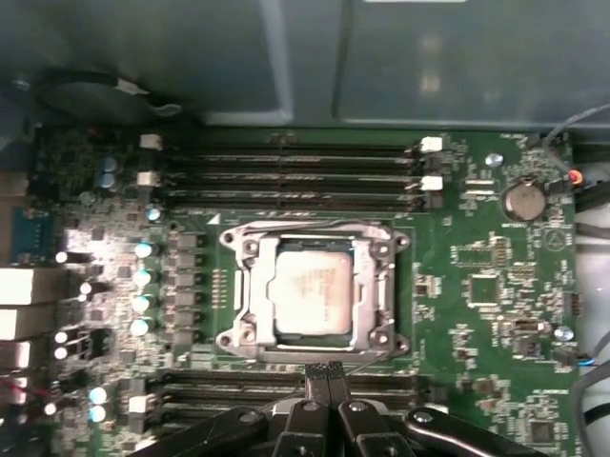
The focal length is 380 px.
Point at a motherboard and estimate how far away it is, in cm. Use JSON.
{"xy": [232, 257], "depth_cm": 20.8}
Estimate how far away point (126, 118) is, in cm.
20.6
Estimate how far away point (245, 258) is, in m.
0.203
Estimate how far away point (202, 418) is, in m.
0.198
